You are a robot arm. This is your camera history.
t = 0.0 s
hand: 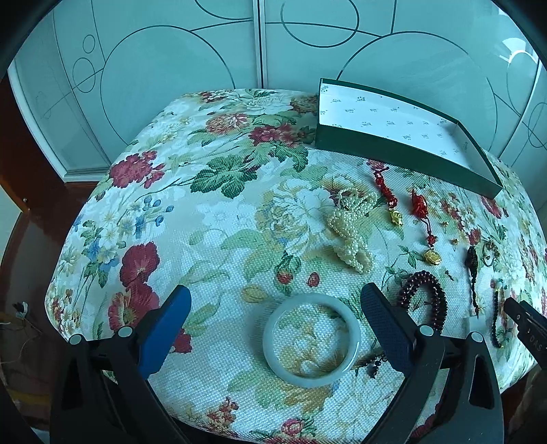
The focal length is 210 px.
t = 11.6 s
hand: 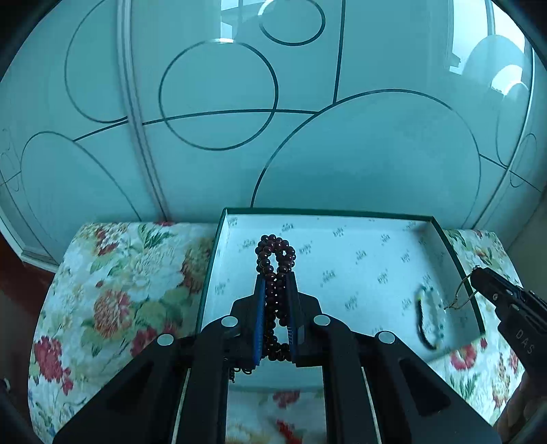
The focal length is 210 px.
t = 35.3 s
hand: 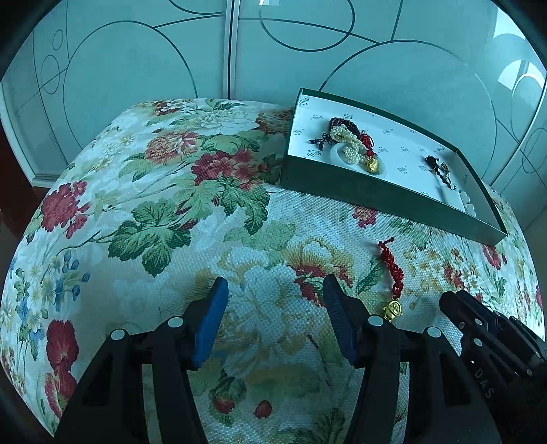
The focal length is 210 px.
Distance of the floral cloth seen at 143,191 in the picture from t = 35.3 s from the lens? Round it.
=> The floral cloth seen at 143,191 in the picture from t = 35.3 s sits 17 centimeters from the camera.
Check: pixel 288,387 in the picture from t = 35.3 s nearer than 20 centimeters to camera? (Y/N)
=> Y
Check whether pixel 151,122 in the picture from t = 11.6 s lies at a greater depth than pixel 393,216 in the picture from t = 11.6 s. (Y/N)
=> N
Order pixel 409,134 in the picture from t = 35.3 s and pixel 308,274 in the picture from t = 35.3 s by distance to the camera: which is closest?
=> In the depth comparison of pixel 409,134 in the picture from t = 35.3 s and pixel 308,274 in the picture from t = 35.3 s, the closer one is pixel 308,274 in the picture from t = 35.3 s.
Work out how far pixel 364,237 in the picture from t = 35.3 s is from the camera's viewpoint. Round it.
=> In camera coordinates, pixel 364,237 in the picture from t = 35.3 s has a depth of 16 centimeters.
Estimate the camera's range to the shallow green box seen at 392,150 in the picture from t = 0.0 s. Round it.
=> The z-distance from the camera to the shallow green box seen at 392,150 in the picture from t = 0.0 s is 22 centimeters.
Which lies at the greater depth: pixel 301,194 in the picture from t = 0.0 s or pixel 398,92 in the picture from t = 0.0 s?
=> Of pixel 301,194 in the picture from t = 0.0 s and pixel 398,92 in the picture from t = 0.0 s, the camera is farther from pixel 398,92 in the picture from t = 0.0 s.
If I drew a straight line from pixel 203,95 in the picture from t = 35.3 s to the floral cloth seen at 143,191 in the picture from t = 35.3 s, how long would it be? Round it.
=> The 3D distance between pixel 203,95 in the picture from t = 35.3 s and the floral cloth seen at 143,191 in the picture from t = 35.3 s comes to 28 centimeters.
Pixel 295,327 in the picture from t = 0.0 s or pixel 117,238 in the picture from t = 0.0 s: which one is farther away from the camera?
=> Depth comparison of pixel 295,327 in the picture from t = 0.0 s and pixel 117,238 in the picture from t = 0.0 s: the farther is pixel 117,238 in the picture from t = 0.0 s.
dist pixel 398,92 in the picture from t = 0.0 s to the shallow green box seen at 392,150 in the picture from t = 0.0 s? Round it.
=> Measured in 3D, the distance from pixel 398,92 in the picture from t = 0.0 s to the shallow green box seen at 392,150 in the picture from t = 0.0 s is 27 centimeters.
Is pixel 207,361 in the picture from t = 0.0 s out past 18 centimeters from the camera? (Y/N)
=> N
